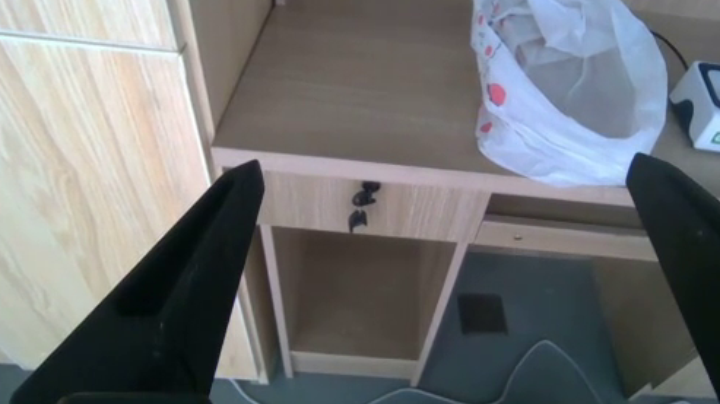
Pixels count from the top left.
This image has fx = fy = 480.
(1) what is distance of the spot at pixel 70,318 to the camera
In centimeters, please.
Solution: 77.6 centimeters
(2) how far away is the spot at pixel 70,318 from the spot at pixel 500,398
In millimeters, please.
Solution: 782 millimeters
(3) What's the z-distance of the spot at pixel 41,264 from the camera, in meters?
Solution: 0.670 meters
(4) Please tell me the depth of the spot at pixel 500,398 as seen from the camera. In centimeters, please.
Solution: 97.4 centimeters
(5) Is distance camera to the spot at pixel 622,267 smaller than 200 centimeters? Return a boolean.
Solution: true
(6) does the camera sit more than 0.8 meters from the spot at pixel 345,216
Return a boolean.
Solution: false
